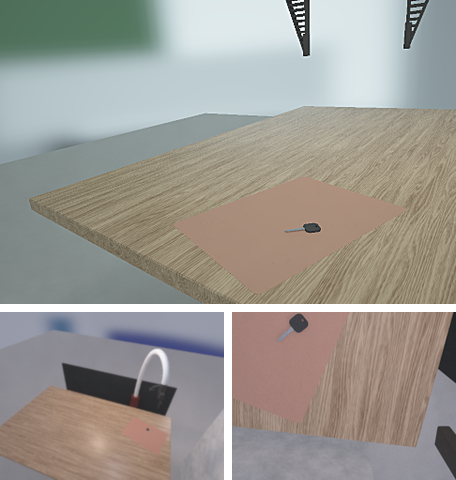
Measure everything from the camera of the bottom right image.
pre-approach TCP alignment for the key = left: 6.2 cm, up: 2.0 cm
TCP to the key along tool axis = 25.3 cm
